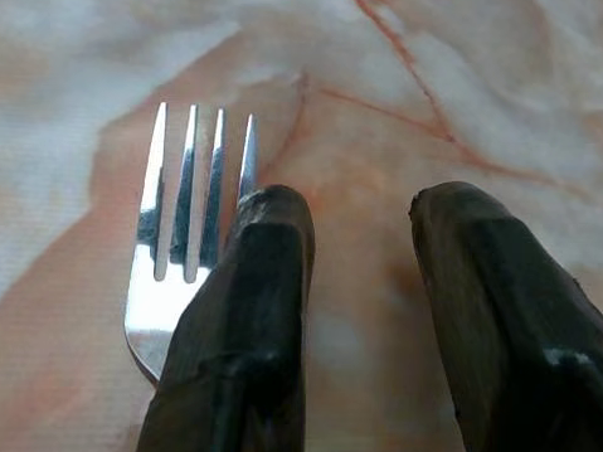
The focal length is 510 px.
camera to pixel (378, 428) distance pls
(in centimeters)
9.9 cm

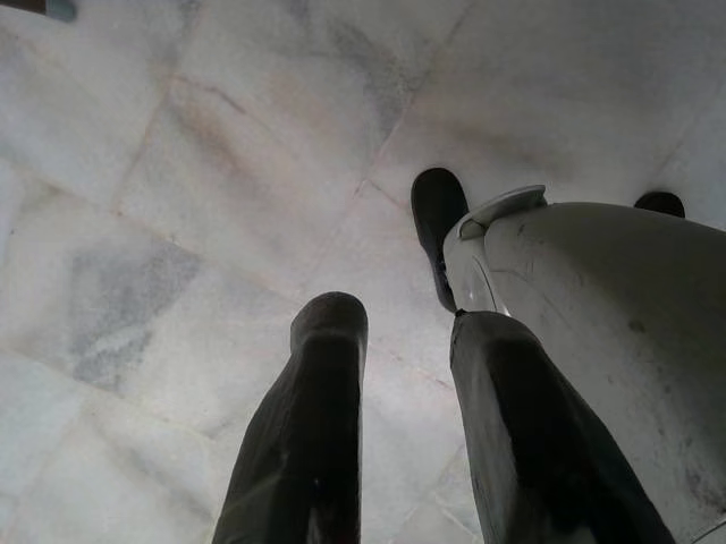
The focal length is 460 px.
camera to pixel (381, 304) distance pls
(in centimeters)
64.0 cm

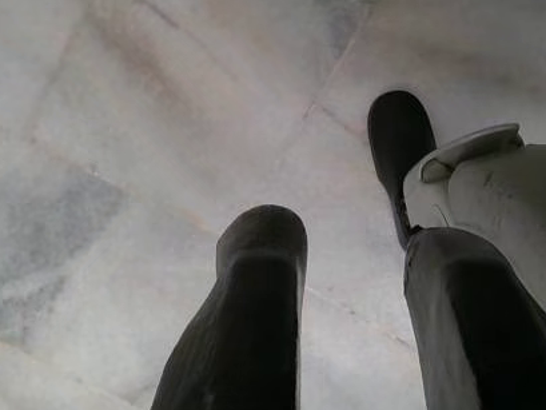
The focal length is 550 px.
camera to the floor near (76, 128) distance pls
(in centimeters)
65.9 cm

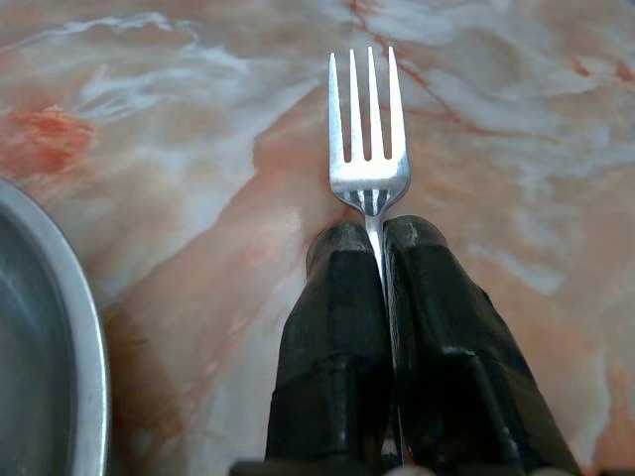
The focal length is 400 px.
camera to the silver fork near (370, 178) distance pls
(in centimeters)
12.7 cm

